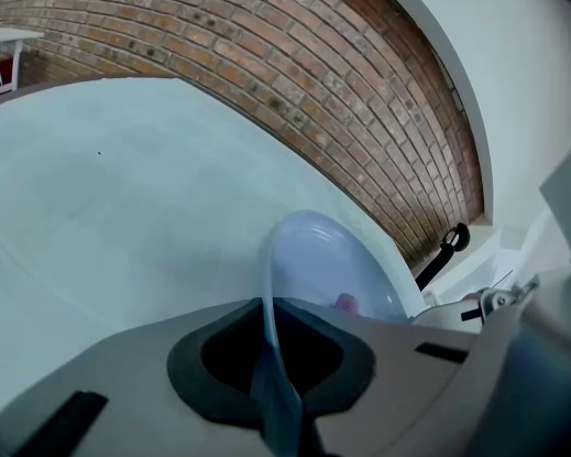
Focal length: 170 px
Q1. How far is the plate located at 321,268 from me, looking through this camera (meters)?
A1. 0.185 m

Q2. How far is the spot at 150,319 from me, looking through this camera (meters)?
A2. 0.067 m

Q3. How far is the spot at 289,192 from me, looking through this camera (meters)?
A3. 0.290 m

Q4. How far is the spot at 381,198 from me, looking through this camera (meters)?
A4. 0.763 m

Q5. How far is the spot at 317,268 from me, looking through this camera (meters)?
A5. 0.181 m

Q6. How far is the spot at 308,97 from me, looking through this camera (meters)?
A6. 0.466 m

